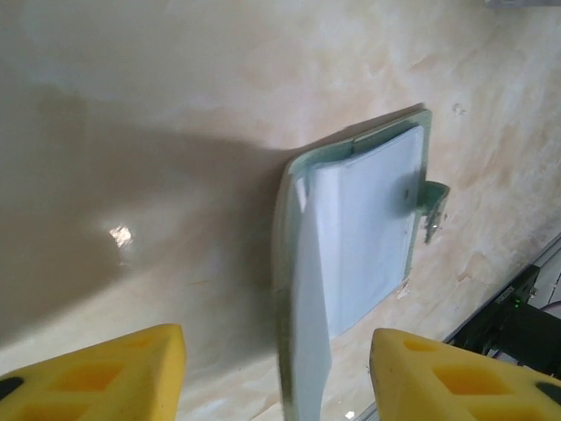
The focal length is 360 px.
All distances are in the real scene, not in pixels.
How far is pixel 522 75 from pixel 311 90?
0.191 m

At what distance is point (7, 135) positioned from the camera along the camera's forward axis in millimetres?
76

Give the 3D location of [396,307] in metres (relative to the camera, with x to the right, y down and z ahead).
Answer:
(0.078, 0.065, 0.240)

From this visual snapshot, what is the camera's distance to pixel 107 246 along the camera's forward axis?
9.9 centimetres

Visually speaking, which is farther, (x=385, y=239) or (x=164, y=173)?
(x=385, y=239)

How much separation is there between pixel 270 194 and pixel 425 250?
0.146 metres

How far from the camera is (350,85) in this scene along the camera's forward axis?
5.43 inches

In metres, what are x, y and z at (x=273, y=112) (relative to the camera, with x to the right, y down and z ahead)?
(-0.002, -0.033, 0.120)

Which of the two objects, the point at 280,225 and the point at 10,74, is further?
the point at 280,225

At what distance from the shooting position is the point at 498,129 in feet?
0.800

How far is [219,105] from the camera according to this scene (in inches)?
4.18

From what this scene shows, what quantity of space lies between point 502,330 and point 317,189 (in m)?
0.380

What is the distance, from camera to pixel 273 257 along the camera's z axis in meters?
0.142

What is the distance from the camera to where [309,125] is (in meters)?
0.132

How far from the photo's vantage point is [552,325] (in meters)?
0.374

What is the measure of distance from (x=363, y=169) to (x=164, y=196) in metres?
0.083

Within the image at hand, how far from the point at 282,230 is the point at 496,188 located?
225 mm

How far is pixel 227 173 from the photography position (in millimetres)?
117

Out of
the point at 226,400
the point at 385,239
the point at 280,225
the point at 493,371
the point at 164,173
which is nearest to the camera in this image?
the point at 493,371

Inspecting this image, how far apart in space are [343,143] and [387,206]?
46 mm

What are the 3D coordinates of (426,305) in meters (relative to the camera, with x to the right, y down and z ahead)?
(0.111, 0.072, 0.272)

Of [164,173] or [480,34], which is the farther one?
[480,34]

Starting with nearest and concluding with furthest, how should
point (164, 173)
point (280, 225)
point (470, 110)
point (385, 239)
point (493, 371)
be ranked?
point (493, 371) < point (164, 173) < point (280, 225) < point (385, 239) < point (470, 110)
